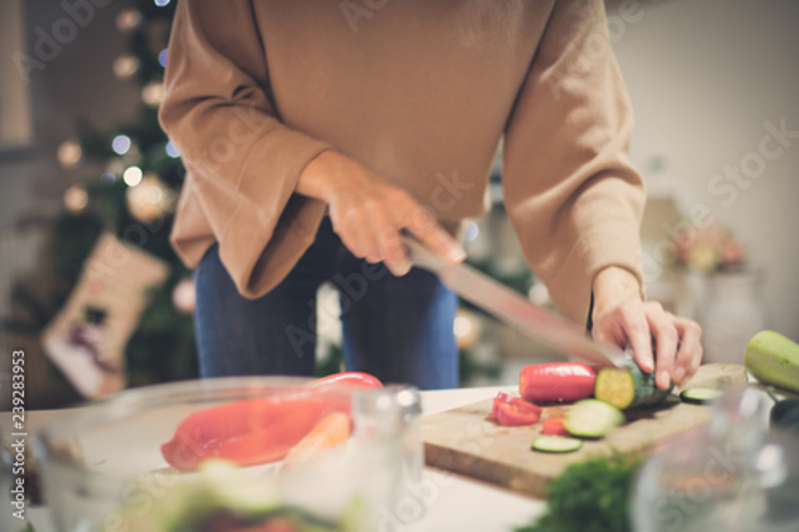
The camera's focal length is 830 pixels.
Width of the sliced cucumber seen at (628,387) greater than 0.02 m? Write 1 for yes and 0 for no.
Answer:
1
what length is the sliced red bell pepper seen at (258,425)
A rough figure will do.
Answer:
About 0.15 m.
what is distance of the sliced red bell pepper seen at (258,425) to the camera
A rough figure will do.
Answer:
About 0.56 m.
